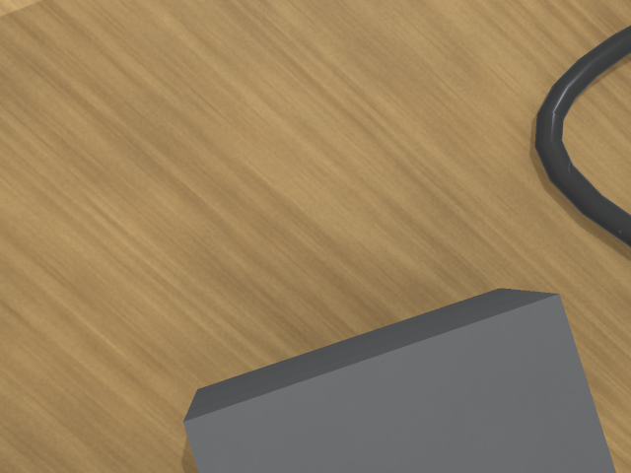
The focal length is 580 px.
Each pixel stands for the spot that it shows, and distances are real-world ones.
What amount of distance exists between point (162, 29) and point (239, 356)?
78mm

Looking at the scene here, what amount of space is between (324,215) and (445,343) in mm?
43

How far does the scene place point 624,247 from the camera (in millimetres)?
144

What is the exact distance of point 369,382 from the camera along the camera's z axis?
0.108m

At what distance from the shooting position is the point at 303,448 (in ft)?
0.348

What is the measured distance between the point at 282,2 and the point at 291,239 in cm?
5.7

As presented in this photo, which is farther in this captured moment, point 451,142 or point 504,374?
point 451,142

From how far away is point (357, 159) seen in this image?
0.138m

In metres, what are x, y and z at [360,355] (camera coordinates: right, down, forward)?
(0.009, 0.023, 0.114)

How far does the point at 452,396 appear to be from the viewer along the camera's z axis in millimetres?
110

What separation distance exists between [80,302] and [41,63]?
0.180 feet

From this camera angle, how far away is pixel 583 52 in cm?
14.5

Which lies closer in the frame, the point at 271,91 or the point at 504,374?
the point at 504,374

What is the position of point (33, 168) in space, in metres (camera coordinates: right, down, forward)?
(-0.063, -0.015, 0.130)

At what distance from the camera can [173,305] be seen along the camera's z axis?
0.431ft

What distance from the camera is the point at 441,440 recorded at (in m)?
0.109
